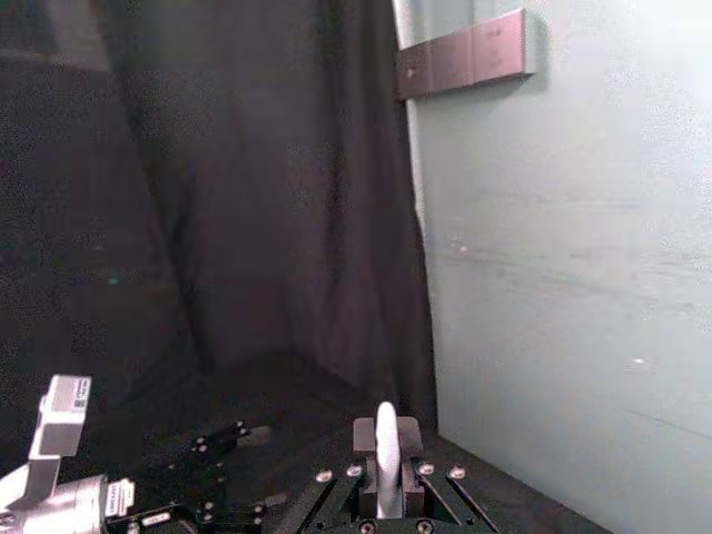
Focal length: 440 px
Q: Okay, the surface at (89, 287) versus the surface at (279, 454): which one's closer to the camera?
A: surface at (279, 454)
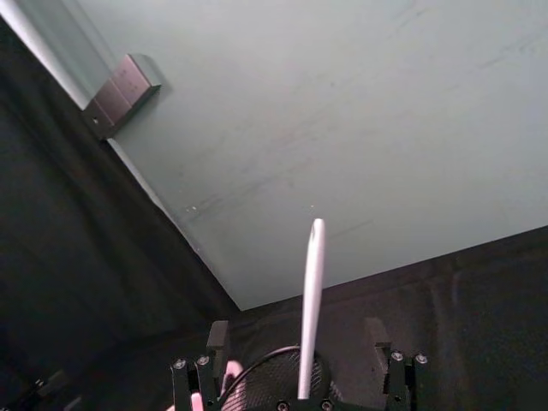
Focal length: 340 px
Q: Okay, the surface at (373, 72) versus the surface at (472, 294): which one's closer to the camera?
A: surface at (472, 294)
